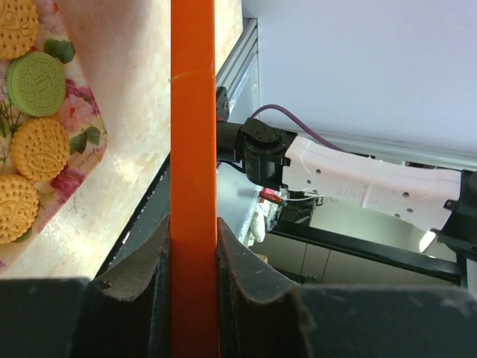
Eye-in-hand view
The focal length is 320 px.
the on-screen vertical direction for getting the orange cookie at pixel (5,205) to the green cookie at pixel (36,77) is up
To bring the orange cookie at pixel (5,205) to the horizontal middle of the image, push it to the right.
